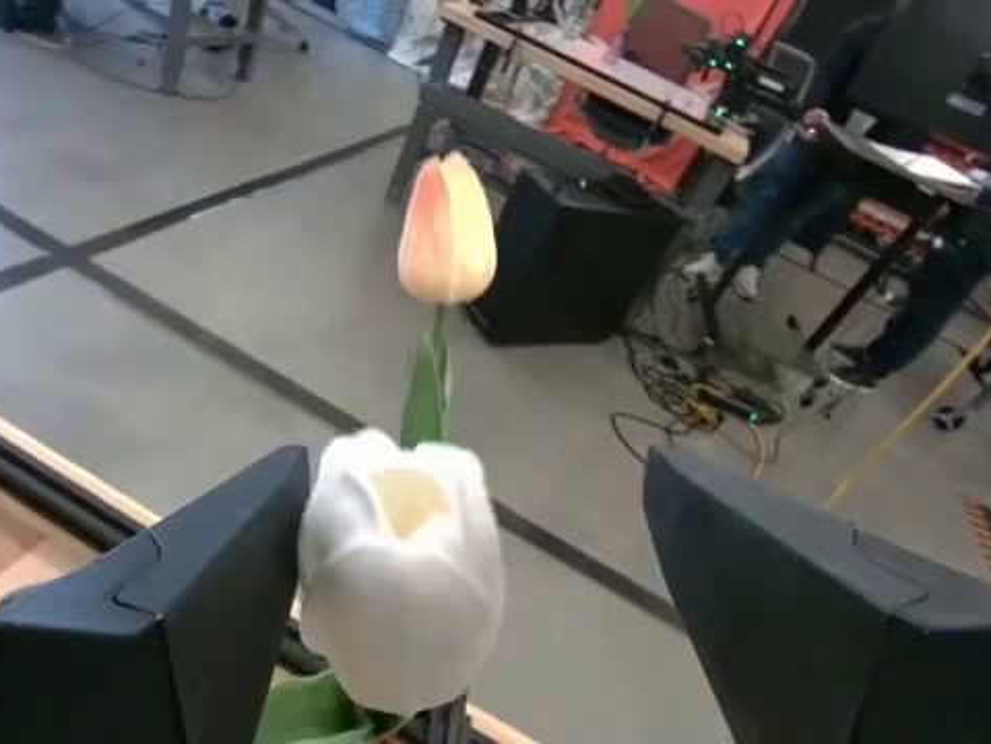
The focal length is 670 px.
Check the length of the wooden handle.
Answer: I can't spot any wooden handle.
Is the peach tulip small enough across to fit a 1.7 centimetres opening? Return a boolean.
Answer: false
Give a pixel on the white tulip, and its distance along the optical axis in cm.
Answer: [403, 548], 9.5 centimetres
